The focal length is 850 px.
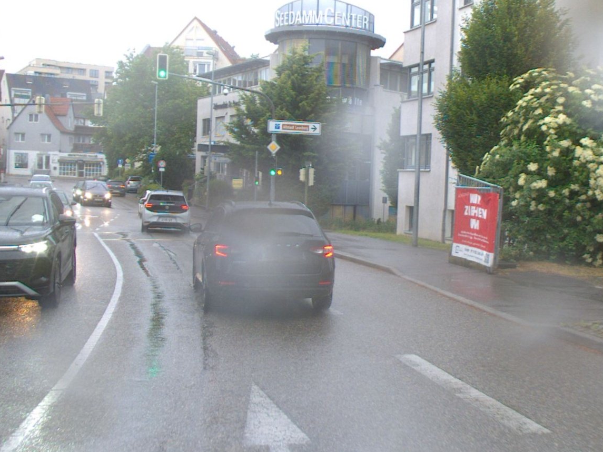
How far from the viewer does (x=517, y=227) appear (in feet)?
67.7

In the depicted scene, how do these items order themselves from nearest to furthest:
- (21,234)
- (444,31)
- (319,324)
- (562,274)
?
1. (319,324)
2. (21,234)
3. (562,274)
4. (444,31)

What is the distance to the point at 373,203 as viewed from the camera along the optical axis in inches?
2468

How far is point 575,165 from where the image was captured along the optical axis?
19.9 metres

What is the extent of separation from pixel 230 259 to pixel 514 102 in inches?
558

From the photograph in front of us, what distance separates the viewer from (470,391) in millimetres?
6977

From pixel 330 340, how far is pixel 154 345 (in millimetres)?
2156

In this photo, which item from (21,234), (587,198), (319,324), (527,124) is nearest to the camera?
(319,324)

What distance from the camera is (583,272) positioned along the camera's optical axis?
18.6m

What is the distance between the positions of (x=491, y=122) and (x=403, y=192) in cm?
1450

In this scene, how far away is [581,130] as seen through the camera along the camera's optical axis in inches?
796

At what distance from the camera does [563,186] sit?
66.9 feet

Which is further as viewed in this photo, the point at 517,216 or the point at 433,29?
the point at 433,29

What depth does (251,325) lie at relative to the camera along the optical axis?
10.7 metres

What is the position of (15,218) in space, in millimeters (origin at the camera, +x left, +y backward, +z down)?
(3964, -12221, -106)

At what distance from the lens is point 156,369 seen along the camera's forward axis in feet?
26.5

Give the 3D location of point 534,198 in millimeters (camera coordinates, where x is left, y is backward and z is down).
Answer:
(-5703, -20394, -648)

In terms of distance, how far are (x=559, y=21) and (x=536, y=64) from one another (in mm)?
1412

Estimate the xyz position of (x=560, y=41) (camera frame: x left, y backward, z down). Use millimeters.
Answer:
(-7111, -22842, -4857)

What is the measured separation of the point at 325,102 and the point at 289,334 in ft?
155

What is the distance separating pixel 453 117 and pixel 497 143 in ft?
5.30

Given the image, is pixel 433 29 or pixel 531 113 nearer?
pixel 531 113
